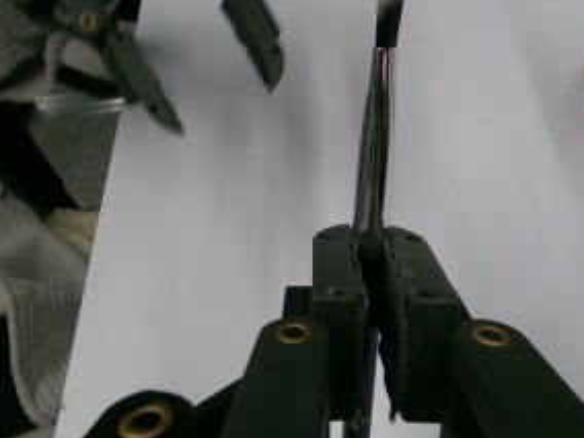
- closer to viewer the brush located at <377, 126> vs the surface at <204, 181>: brush located at <377, 126>
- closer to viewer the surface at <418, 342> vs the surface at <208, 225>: surface at <418, 342>
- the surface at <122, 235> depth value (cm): 27
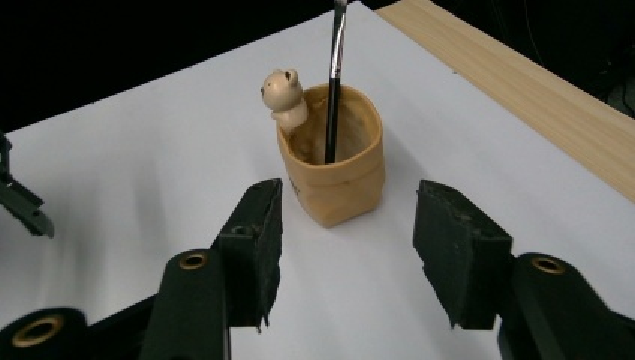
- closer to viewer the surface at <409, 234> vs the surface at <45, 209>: surface at <409, 234>
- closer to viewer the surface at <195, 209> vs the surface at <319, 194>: surface at <319, 194>
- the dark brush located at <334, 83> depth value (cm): 20
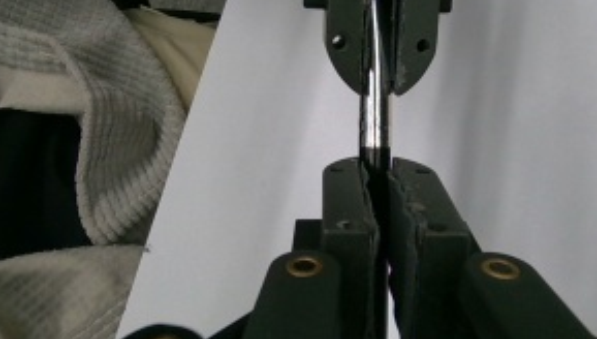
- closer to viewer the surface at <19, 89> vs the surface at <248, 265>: surface at <248, 265>
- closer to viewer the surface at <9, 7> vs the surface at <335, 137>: surface at <335, 137>
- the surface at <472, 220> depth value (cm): 19
